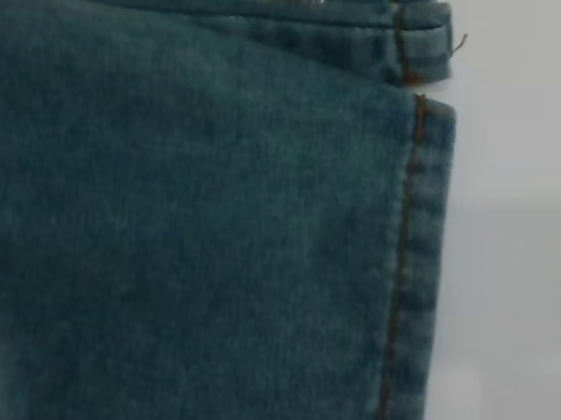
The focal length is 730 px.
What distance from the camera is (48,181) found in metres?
0.183

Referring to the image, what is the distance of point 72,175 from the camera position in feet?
0.602

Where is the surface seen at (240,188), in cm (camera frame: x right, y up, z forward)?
(-1.0, 0.5, 18.8)

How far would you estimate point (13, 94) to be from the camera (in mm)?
184

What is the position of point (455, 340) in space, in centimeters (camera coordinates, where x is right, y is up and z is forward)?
(4.6, -3.5, 19.5)

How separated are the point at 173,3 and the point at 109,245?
0.070 meters

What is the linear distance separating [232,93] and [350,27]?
1.47 inches

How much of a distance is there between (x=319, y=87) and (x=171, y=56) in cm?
4.0

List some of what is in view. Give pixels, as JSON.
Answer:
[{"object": "hem", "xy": [405, 293]}]

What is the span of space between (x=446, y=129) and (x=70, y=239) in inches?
4.04

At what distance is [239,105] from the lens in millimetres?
192

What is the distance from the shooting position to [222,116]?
19.1cm

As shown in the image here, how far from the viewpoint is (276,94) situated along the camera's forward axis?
0.195 meters

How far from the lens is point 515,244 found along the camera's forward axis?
203 millimetres

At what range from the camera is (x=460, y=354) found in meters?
0.194
